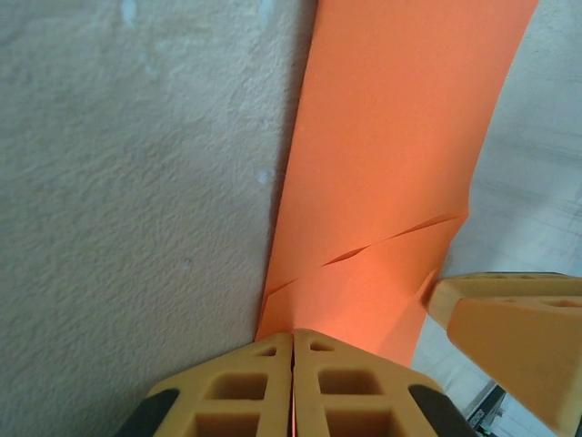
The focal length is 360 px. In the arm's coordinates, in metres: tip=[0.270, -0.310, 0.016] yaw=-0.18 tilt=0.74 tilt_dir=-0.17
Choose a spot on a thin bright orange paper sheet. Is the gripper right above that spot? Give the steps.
Thin bright orange paper sheet: at (405, 75)
Spot straight below the gripper: (289, 344)
Gap right in the image ≈ 0.035 m
Gap up in the image ≈ 0.065 m
Image right, in the arm's axes = (cos(yaw), sin(yaw)) = (cos(-0.18), sin(-0.18)) = (0.984, -0.179)
Image up, in the arm's axes = (-sin(yaw), cos(yaw)) = (0.179, 0.984)
Move = gap right × image right + gap up × image up = 0.035 × (0.984, -0.179) + 0.065 × (0.179, 0.984) = (0.046, 0.058) m
New position = tip + move = (0.270, -0.310) + (0.046, 0.058) = (0.316, -0.252) m
Length of the move = √(0.046² + 0.058²) = 0.074 m
Lined up (within 0.02 m)? 0.074 ≥ 0.02, so no
